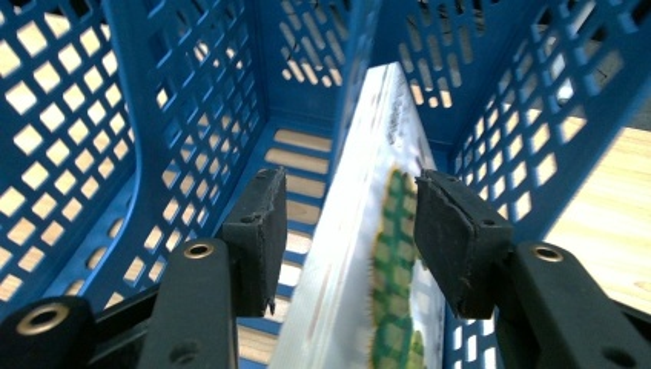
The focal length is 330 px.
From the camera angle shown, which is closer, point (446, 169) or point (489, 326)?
point (489, 326)

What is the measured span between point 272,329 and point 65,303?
0.16m

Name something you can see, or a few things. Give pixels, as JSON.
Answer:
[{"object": "thin book", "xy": [369, 252]}]

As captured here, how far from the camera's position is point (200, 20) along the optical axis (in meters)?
0.16

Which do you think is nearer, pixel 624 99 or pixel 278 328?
pixel 624 99

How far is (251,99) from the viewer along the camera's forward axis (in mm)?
250

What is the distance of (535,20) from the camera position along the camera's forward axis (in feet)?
0.57

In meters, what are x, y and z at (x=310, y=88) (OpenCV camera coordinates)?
(-0.011, -0.076, 0.265)

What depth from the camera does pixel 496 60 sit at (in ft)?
0.69

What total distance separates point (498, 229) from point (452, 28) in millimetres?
174

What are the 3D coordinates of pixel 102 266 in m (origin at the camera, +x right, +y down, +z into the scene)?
(-0.089, 0.033, 0.133)

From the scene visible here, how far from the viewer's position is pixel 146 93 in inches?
5.30

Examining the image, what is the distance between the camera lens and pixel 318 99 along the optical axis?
271mm

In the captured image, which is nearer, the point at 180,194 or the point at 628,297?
the point at 180,194

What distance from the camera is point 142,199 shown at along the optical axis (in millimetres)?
148

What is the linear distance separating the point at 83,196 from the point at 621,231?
1.280ft

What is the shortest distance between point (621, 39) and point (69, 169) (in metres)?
0.27

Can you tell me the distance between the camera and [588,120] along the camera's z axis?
0.11m
